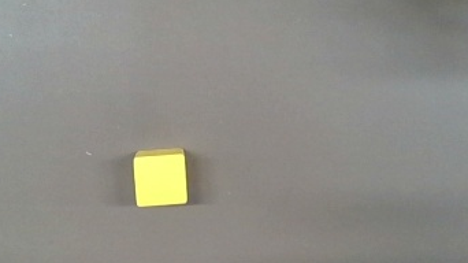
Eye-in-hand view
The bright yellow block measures 4.9 cm across.
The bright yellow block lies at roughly 51.3 cm from the camera.
